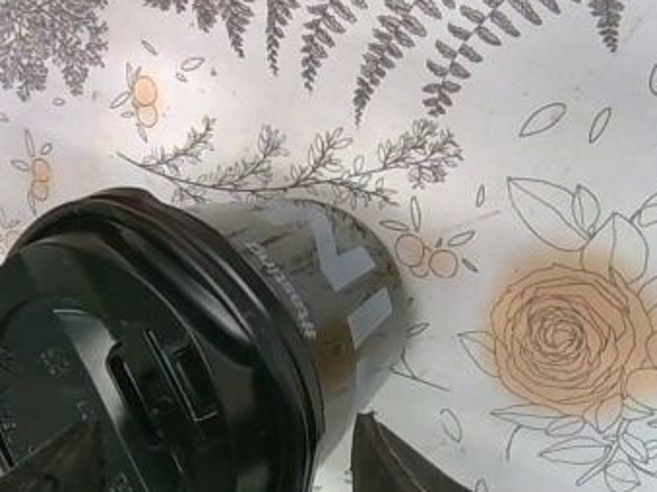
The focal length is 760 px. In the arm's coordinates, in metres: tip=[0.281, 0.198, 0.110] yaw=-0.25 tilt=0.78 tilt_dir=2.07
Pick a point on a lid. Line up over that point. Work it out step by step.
Lid: pixel (123, 320)
Where the gripper would land: (226, 437)
Error right in the picture ~ -0.018 m
Error up in the picture ~ 0.022 m
Picture right, in the arm's axes = (cos(yaw), sin(yaw)) = (cos(-0.25), sin(-0.25)) = (0.969, -0.247)
Picture up, in the arm's axes = (-sin(yaw), cos(yaw)) = (0.247, 0.969)
Move = error right * picture right + error up * picture up = -0.018 * (0.969, -0.247) + 0.022 * (0.247, 0.969) = (-0.012, 0.026) m
Goal = tip + move = (0.281, 0.198) + (-0.012, 0.026) = (0.269, 0.224) m
Distance to move = sqrt((-0.012)**2 + 0.026**2) = 0.029 m
Lined up to begin with (within 0.02 m)? 0.029 >= 0.02, so no
